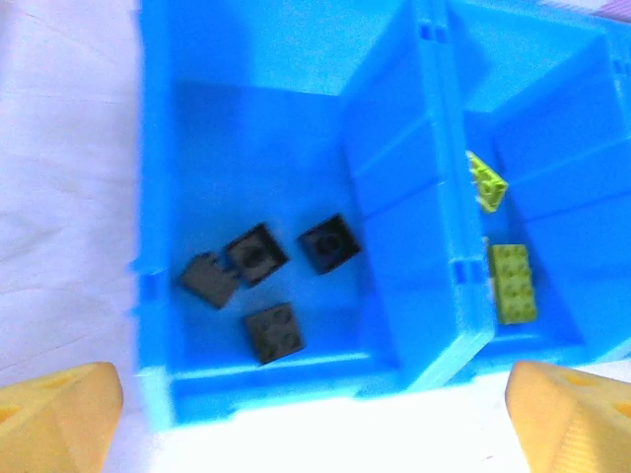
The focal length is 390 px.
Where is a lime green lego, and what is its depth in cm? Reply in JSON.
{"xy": [511, 276], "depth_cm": 30.8}
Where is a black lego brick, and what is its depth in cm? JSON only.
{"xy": [329, 243], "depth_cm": 27.6}
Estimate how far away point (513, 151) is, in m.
0.340
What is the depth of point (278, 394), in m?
0.208
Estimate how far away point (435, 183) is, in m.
0.201
